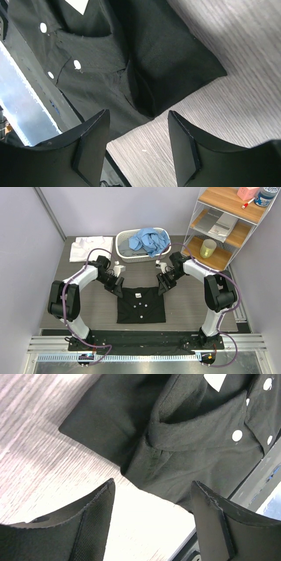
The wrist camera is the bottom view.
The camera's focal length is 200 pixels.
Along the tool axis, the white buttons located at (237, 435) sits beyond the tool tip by 7 centimeters.
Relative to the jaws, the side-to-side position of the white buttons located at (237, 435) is 9 centimeters to the right.
